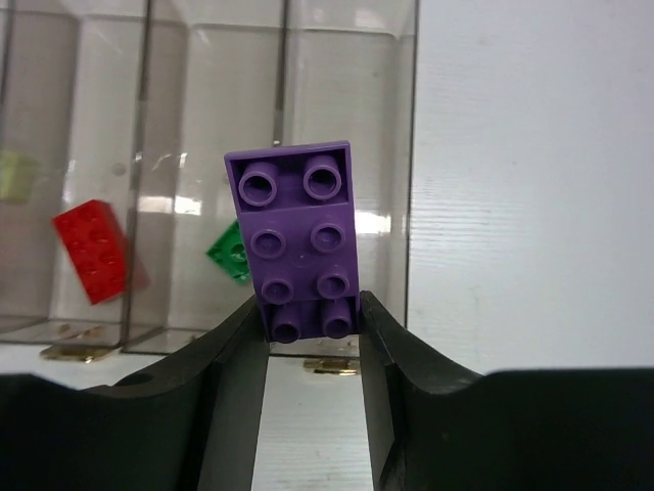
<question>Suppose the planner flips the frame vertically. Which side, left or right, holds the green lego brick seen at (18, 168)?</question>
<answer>left</answer>
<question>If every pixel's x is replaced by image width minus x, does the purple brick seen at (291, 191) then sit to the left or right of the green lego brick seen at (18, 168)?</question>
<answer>left</answer>
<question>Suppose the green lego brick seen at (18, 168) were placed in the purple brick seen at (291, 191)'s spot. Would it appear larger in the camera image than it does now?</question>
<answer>yes</answer>
